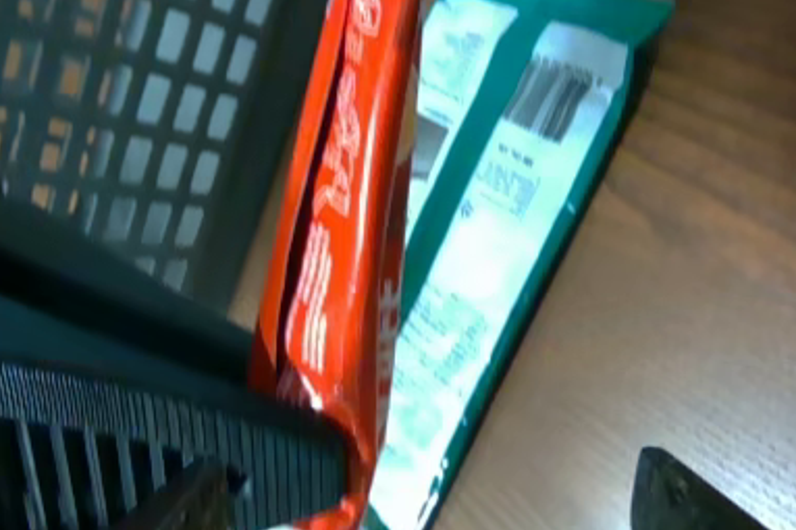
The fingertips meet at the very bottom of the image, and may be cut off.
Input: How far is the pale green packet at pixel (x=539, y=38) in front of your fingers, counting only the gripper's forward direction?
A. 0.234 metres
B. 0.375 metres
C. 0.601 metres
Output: A
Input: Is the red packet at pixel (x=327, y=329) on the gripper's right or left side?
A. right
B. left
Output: B
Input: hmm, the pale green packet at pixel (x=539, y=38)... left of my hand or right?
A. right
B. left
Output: A
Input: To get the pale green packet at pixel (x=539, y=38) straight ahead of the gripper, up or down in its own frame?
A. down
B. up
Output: B
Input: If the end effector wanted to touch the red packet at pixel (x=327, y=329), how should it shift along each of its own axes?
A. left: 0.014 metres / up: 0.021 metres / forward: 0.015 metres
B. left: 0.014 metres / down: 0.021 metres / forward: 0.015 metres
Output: A
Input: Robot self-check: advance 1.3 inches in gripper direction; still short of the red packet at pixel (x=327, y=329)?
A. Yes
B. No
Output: B
